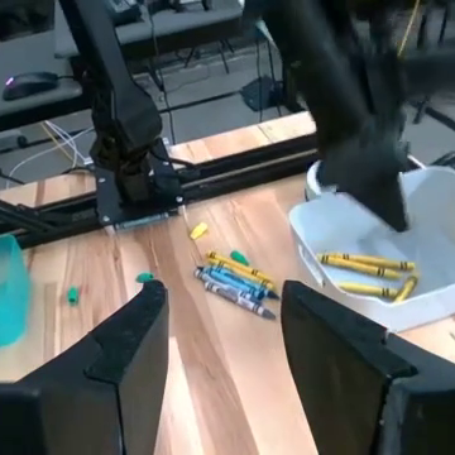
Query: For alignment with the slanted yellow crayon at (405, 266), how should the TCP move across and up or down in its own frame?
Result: You'd move 22.0 cm right and 13.9 cm down.
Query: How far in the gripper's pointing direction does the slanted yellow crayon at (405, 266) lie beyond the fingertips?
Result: It's 30.5 cm.
